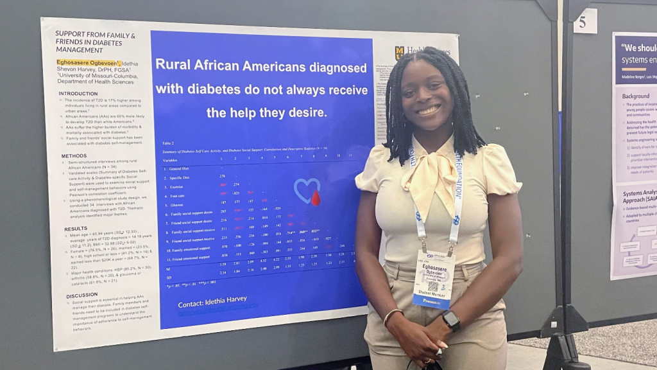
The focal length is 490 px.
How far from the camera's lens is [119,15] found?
1472mm

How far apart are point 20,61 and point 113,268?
2.13ft

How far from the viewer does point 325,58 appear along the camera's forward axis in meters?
1.65

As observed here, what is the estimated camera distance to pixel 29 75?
4.63ft

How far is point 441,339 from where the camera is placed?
4.26 feet

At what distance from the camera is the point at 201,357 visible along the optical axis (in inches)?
62.0

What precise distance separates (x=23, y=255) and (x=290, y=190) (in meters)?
0.80

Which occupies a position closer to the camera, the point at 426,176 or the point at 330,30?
the point at 426,176

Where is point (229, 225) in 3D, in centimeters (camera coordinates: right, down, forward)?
(-32, 13, 157)

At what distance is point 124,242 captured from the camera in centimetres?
148

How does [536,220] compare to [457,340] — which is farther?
[536,220]

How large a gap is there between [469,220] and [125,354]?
111 centimetres

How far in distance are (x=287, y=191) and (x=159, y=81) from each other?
52 centimetres

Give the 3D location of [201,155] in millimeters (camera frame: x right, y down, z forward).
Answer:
(-400, -92, 1543)

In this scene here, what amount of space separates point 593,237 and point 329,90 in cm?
114

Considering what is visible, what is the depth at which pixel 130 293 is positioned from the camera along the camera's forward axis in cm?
150

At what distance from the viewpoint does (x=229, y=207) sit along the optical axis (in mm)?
1572

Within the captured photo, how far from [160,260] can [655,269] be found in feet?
6.09

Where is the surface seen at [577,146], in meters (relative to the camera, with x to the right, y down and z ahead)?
(0.93, -0.14, 1.84)

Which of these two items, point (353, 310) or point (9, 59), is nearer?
point (9, 59)

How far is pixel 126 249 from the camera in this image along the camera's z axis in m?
1.49
